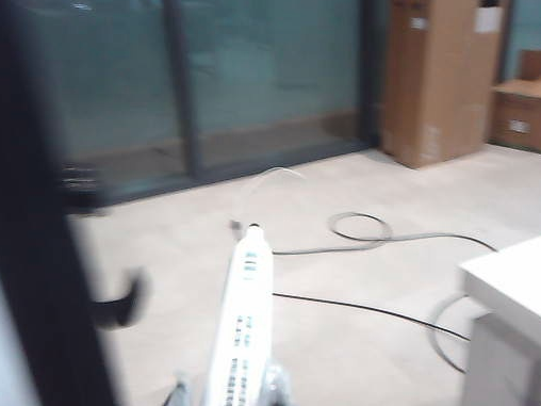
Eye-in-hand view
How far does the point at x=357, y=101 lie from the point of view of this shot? About 266 centimeters.
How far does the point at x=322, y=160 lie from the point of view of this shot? About 275 centimeters.
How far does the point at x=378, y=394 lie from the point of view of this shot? About 121 centimeters.
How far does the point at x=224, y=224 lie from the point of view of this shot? About 209 centimeters.
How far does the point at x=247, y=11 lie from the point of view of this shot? About 220 centimeters.
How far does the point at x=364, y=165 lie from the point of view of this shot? About 269 centimeters.
